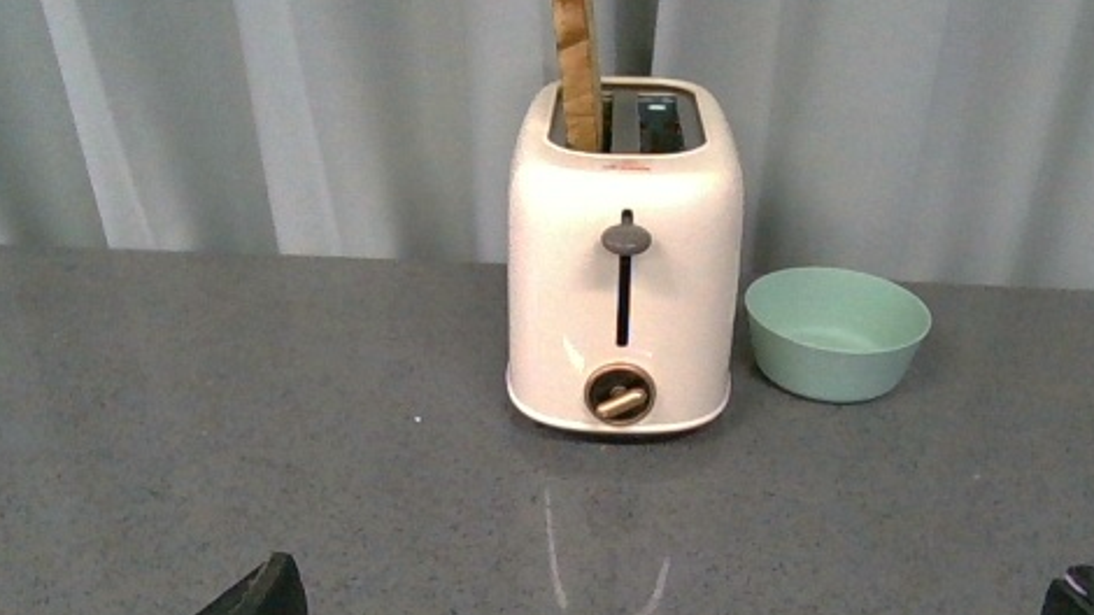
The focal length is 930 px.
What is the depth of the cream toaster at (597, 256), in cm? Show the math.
True size ≈ 12.2 cm
Edges: (508, 256), (739, 256)
Size in the image = 739 − 508 = 231 px
Distance from the camera = focal length × true size ÷ size in the image = 930 × 12.2 ÷ 231 = 49.1 cm
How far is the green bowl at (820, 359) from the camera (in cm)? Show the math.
True size ≈ 11.3 cm
Edges: (752, 335), (925, 335)
Size in the image = 925 − 752 = 173 px
Distance from the camera = focal length × true size ÷ size in the image = 930 × 11.3 ÷ 173 = 60.7 cm
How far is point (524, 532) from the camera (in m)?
0.48
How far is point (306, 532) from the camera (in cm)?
48.0
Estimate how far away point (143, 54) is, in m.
0.69
